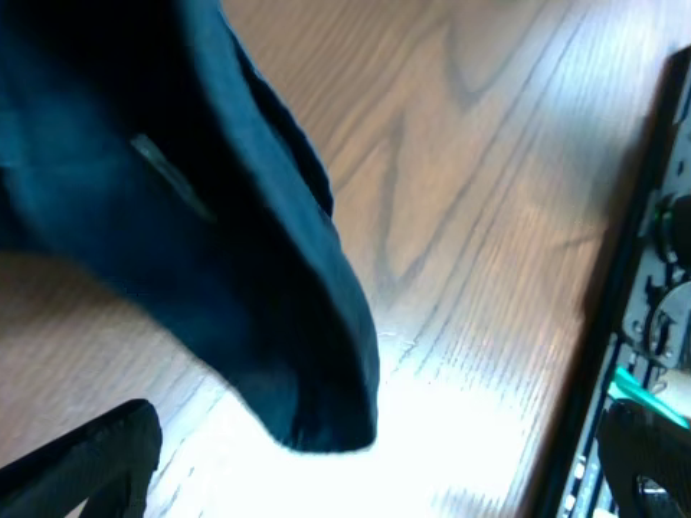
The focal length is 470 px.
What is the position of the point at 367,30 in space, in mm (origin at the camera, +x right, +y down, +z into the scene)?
(14, -136, 278)

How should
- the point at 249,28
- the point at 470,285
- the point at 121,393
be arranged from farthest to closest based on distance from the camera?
the point at 470,285 > the point at 249,28 > the point at 121,393

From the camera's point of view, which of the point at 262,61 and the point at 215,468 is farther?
the point at 262,61

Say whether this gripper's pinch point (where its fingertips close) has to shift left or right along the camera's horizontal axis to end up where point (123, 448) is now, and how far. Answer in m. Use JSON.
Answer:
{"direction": "left", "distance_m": 0.046}

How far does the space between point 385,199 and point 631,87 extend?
278 millimetres

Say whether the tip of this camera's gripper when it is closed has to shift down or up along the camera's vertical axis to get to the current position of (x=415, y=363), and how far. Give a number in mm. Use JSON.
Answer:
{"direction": "down", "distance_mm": 26}

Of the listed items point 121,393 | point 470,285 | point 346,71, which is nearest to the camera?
point 121,393

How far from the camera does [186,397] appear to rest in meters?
0.217

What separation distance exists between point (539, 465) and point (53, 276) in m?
0.294

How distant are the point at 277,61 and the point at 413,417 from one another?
0.689 feet

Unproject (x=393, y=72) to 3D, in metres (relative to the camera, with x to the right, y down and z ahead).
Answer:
(0.030, -0.113, 0.283)

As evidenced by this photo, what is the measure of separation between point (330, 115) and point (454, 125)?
3.42 inches

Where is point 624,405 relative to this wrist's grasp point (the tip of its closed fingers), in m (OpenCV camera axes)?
(0.046, -0.006, -0.010)

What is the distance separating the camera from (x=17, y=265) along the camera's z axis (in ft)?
0.646

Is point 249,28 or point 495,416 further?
point 495,416

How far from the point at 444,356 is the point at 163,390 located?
15.3cm

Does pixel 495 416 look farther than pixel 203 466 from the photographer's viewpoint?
Yes

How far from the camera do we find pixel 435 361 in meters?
0.273

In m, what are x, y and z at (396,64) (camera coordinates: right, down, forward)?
(0.032, -0.120, 0.284)

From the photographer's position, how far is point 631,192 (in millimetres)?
369

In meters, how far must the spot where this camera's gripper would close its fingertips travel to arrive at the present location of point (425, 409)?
0.184

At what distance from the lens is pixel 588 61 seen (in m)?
0.364

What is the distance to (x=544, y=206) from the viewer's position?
1.067ft

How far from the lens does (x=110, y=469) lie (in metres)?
0.081

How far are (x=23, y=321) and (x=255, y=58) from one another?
0.161 m

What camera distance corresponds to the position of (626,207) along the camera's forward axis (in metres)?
0.364

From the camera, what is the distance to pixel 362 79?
10.73 inches
